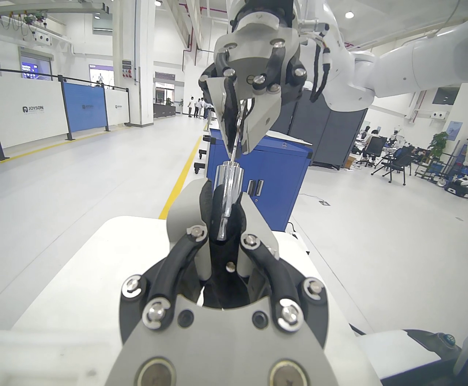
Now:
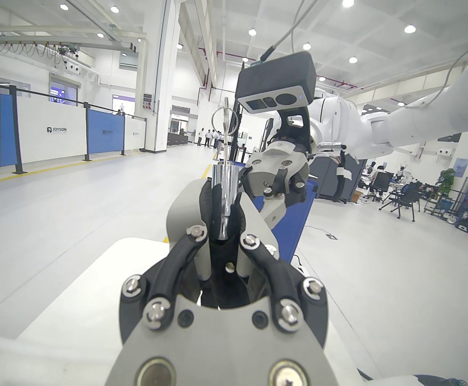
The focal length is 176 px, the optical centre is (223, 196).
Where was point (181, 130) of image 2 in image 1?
[167, 100]
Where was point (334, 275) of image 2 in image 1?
[326, 239]
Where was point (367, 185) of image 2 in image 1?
[360, 150]
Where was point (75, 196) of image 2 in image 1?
[62, 178]
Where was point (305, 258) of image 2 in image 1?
[299, 225]
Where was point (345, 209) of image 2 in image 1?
[338, 175]
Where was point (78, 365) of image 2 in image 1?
[75, 348]
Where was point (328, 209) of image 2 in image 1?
[322, 176]
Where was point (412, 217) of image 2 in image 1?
[403, 181]
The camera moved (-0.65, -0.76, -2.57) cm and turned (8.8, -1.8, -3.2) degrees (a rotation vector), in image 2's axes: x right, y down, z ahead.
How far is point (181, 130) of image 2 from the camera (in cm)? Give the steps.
Match in image 1: (167, 100)
Lens distortion: small
Corrected for the turn = (167, 100) rotated by (-8.8, 1.8, 3.2) degrees = (181, 131)
Parallax in y = 131 - 130 = 1 px, too small to triangulate
Estimated depth ≈ 702.2 cm
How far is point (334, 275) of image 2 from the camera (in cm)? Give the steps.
Match in image 1: (326, 239)
Lens distortion: small
Corrected for the turn = (326, 239) rotated by (-8.8, 1.8, 3.2) degrees = (336, 277)
Parallax in x = 336 - 334 = 2 px, too small to triangulate
Estimated depth ≈ 159.0 cm
